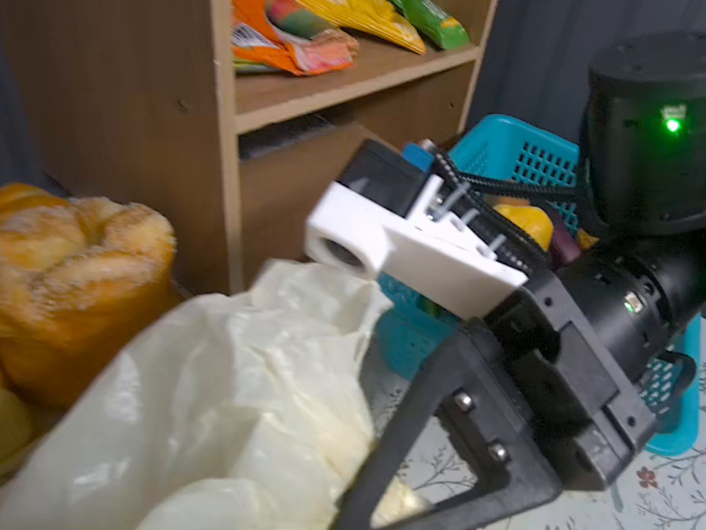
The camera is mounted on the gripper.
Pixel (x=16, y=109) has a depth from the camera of 51.5 cm.
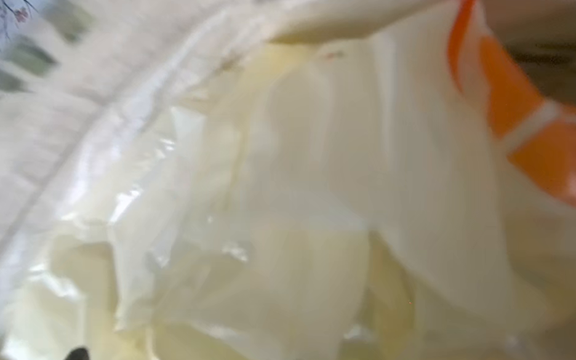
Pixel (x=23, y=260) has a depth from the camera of 10.5 cm.
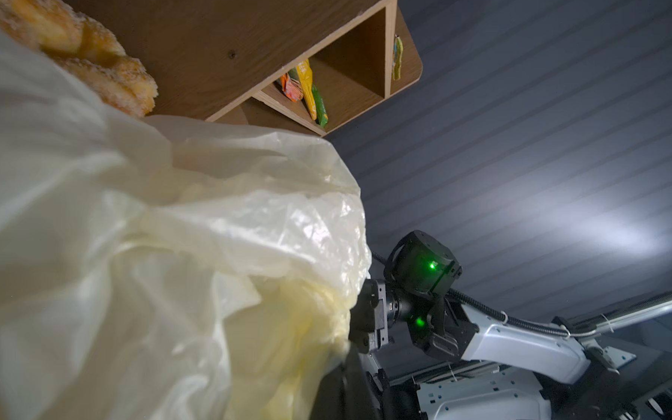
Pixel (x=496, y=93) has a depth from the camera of 58.7 cm.
